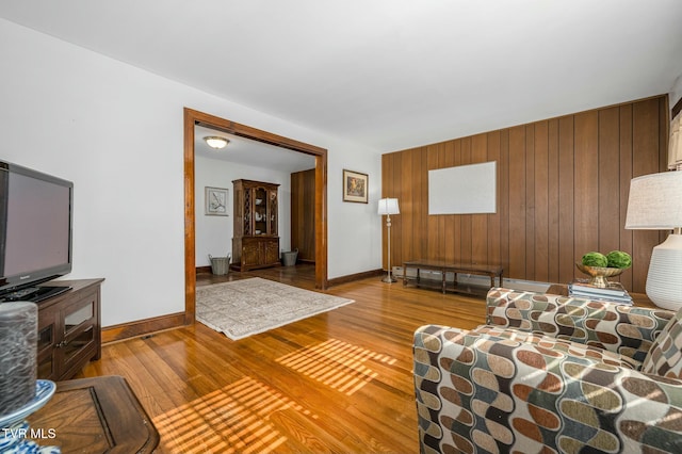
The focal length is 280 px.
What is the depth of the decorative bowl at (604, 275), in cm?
186.1
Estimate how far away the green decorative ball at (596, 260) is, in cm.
186.9
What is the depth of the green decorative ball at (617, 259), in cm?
183.2
